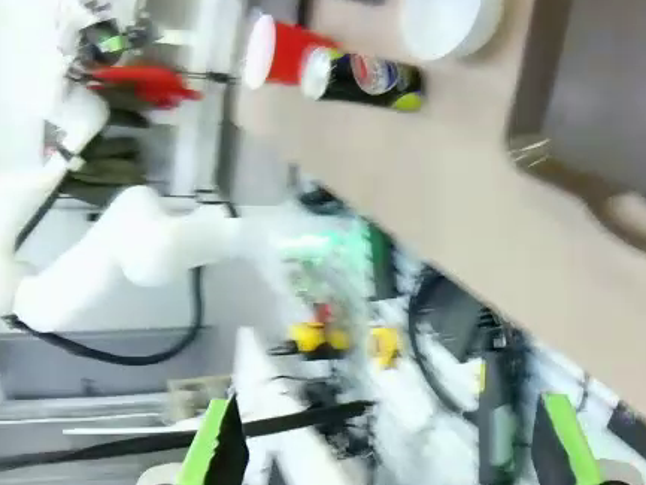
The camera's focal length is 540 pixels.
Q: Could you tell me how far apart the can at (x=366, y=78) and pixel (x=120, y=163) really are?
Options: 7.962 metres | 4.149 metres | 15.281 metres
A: 4.149 metres
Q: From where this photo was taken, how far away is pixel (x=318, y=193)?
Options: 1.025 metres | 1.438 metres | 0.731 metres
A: 1.025 metres
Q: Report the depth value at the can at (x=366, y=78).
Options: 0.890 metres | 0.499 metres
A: 0.499 metres
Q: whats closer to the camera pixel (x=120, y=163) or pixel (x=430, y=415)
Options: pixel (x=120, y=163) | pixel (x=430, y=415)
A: pixel (x=430, y=415)
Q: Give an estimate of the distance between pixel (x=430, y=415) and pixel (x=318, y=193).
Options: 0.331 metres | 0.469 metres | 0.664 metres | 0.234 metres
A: 0.469 metres
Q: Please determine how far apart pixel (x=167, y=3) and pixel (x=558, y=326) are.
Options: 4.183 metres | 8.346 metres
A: 4.183 metres
